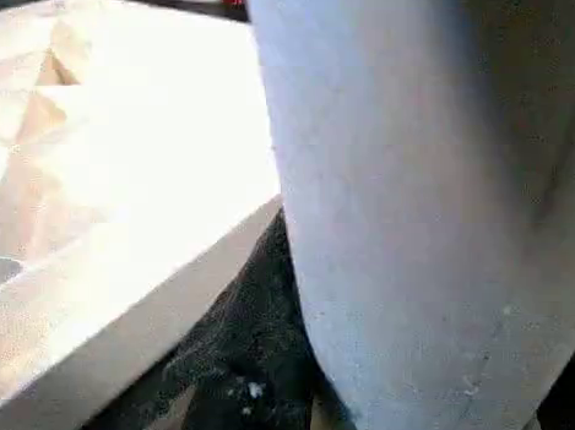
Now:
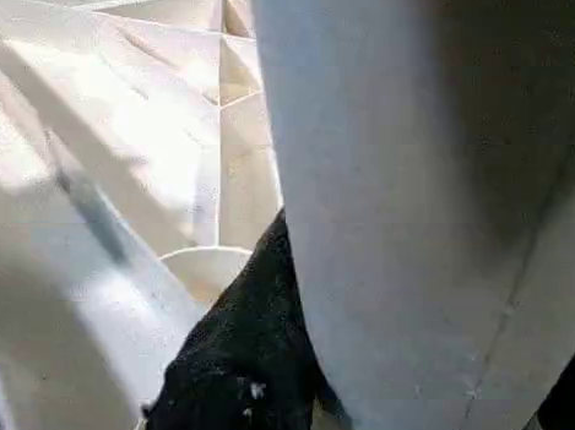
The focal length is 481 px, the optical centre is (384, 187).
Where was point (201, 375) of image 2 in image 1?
on the gripper
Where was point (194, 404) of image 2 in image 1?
on the gripper
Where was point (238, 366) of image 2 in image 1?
on the gripper
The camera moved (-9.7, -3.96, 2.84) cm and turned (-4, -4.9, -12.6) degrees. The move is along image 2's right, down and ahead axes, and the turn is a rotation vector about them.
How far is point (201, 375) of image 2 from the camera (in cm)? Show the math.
Same point in image 1: it moves with the camera, so can't triangulate
Depth by eye: about 6.3 cm
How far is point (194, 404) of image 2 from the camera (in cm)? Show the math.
Same point in image 1: it moves with the camera, so can't triangulate
Depth by eye: about 6.0 cm
